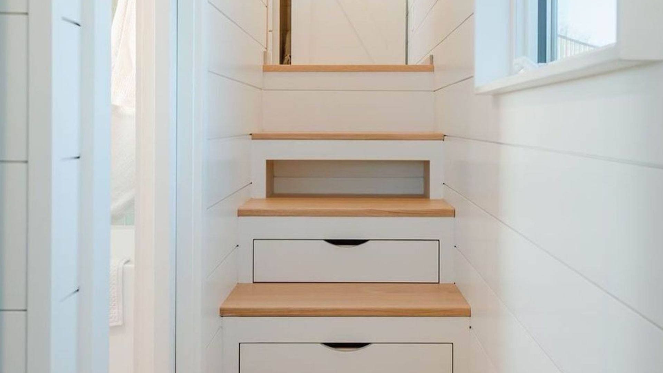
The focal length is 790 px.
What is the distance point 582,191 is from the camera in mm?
1197

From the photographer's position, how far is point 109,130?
1.36 metres

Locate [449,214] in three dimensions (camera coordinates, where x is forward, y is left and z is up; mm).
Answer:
(2643, -393, -94)

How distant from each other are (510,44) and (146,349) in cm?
120

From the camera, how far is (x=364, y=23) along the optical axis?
4711mm

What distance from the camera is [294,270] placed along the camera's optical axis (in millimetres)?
2664

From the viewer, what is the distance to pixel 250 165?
301cm

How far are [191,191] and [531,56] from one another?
920 mm

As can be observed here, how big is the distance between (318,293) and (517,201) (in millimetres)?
1011

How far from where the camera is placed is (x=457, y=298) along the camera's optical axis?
244 cm

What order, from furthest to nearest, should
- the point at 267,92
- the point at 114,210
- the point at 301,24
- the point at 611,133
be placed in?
1. the point at 301,24
2. the point at 267,92
3. the point at 114,210
4. the point at 611,133

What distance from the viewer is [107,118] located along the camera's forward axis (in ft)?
4.40

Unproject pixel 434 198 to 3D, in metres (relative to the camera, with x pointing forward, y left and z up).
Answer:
(2.97, -0.39, -0.05)

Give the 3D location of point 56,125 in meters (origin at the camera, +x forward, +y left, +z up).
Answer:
(1.15, 0.40, 0.09)

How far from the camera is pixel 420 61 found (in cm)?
384

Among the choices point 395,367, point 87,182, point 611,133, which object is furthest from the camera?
point 395,367

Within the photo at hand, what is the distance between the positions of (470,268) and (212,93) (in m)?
0.89

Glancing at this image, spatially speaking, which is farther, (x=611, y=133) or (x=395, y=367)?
(x=395, y=367)

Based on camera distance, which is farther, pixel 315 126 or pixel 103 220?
pixel 315 126

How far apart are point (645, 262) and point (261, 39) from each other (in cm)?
255

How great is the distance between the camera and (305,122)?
3303 mm

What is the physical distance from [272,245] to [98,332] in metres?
1.37

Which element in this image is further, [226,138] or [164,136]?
[226,138]
